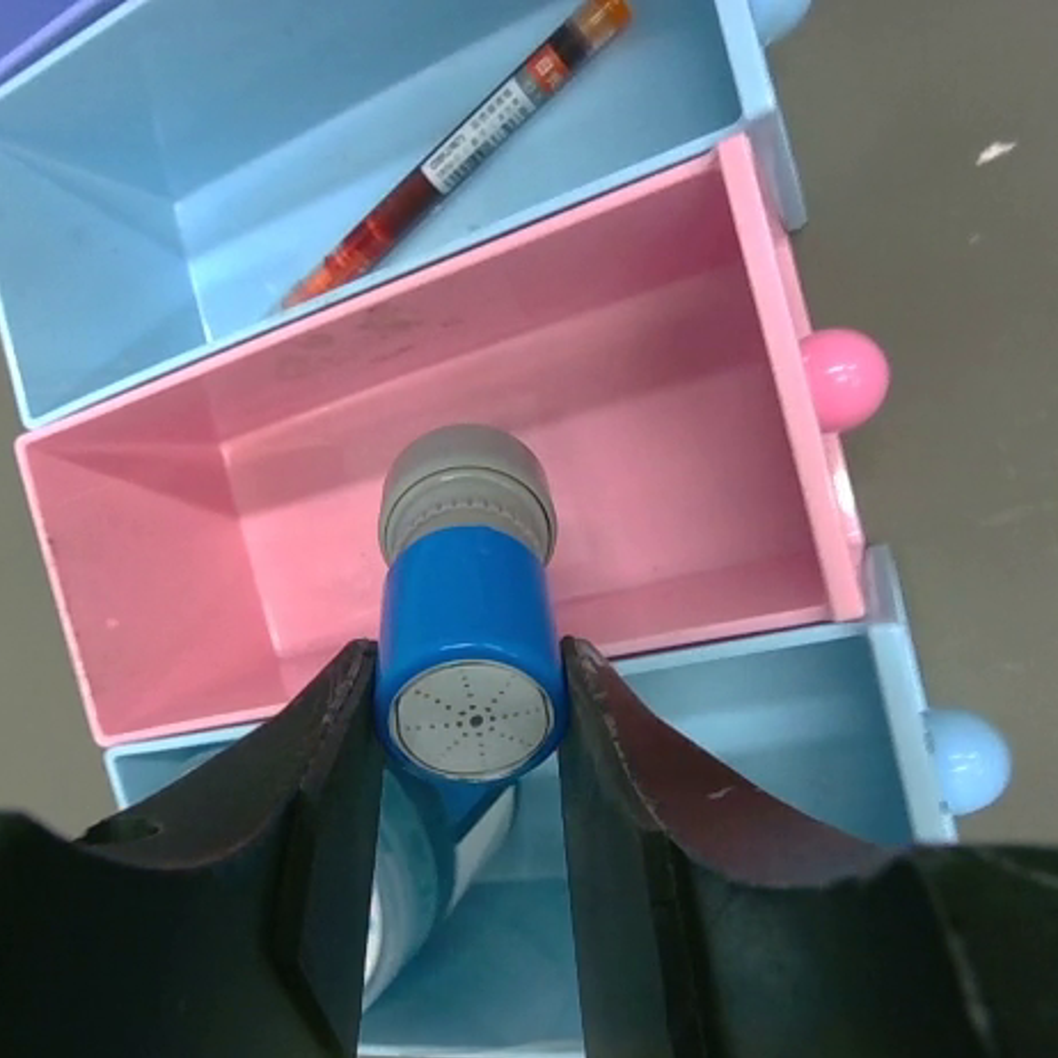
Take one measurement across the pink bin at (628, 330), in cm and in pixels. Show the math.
Actual size ≈ 18.1 cm
Edges: (53, 585), (875, 355)
Apparent size = √((875 - 53)² + (585 - 355)²) = 854 px
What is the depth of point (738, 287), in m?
0.20
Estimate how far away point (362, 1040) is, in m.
0.19
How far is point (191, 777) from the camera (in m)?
0.09
